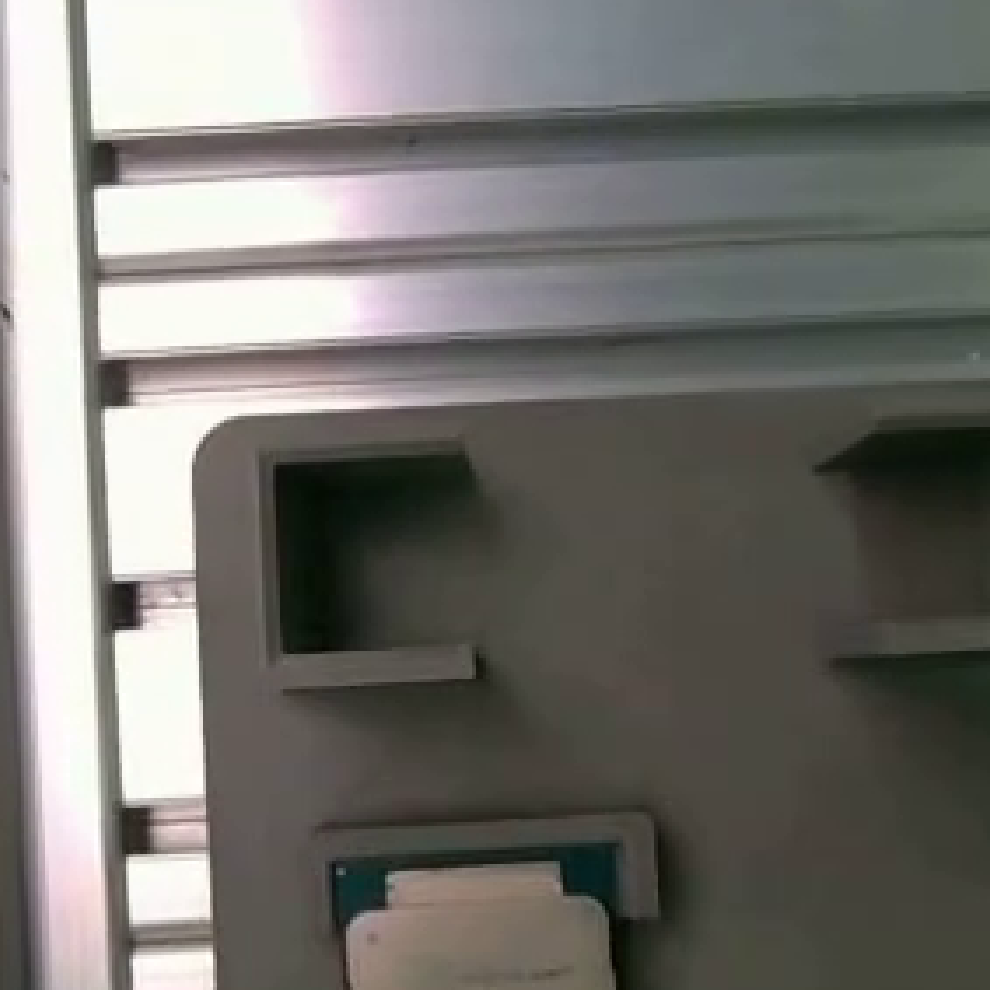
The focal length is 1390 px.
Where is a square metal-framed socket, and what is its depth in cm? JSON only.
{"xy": [974, 498], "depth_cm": 23.7}
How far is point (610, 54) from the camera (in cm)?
25.1
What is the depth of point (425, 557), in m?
0.242
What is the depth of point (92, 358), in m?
0.248
